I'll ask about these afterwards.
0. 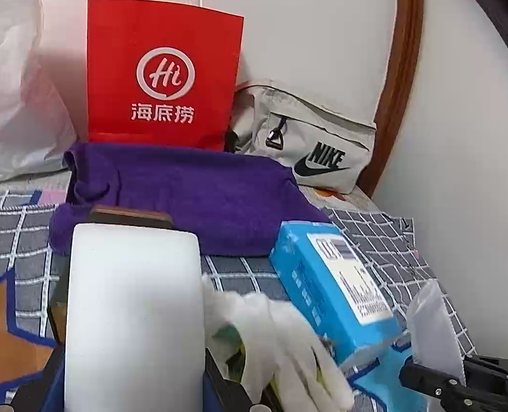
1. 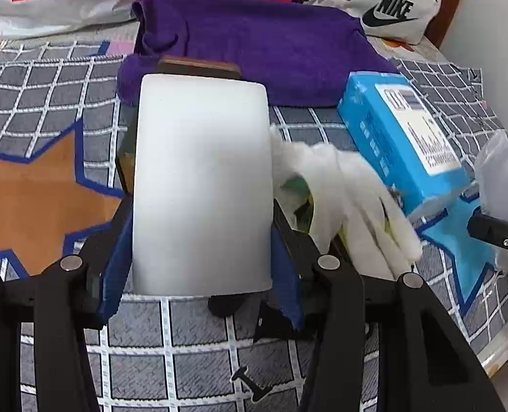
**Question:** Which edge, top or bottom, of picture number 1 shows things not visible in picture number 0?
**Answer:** bottom

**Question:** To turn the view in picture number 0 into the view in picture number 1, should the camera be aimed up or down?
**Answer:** down

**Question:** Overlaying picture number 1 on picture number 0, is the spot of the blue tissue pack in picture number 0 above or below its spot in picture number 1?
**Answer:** below

